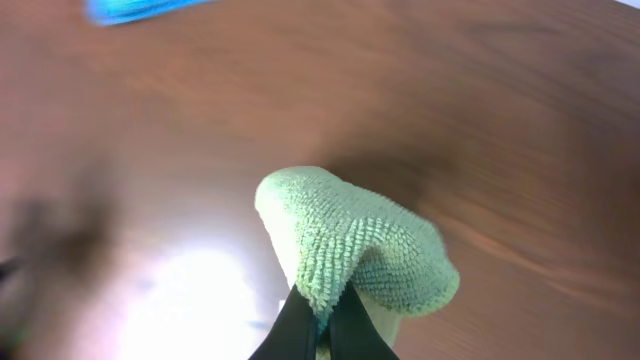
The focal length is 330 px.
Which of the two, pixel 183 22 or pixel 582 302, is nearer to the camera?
pixel 582 302

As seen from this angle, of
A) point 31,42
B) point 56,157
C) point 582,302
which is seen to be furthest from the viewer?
point 31,42

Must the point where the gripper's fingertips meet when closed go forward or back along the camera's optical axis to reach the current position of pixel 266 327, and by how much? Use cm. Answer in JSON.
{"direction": "forward", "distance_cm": 27.8}

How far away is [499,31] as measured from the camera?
39.7 cm

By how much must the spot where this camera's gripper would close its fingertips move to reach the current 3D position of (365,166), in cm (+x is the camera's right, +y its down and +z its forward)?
(5.8, -4.9, 29.3)

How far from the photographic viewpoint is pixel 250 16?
434 millimetres

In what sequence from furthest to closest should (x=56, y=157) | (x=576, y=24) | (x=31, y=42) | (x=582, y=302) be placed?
1. (x=31, y=42)
2. (x=56, y=157)
3. (x=576, y=24)
4. (x=582, y=302)

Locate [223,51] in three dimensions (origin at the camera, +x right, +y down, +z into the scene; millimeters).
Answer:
(-124, -169, 429)

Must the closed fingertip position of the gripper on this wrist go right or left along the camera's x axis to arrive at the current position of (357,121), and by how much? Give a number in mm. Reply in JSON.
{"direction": "right", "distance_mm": 50}

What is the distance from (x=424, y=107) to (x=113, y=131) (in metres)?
0.40

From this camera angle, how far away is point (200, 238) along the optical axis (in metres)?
0.40

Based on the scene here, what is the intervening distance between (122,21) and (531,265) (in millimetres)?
604

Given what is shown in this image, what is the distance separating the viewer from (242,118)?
412 millimetres

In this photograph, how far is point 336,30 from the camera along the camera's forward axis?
0.42 meters

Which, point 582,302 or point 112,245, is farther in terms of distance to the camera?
point 112,245

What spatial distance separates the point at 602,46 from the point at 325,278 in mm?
488

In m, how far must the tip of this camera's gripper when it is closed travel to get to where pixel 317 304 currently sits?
0.02

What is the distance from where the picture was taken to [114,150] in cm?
42.3

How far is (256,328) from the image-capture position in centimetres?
37.4

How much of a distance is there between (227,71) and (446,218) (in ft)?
1.08

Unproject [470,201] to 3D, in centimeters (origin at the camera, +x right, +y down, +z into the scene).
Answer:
(17.6, 2.6, 37.1)

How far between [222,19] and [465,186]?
0.38 metres

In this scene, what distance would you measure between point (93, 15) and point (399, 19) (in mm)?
427

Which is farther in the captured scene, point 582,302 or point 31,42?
point 31,42

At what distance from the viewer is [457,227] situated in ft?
1.21

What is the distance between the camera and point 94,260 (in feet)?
1.33

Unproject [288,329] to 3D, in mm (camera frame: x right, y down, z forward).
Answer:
(-6, 29, 62)
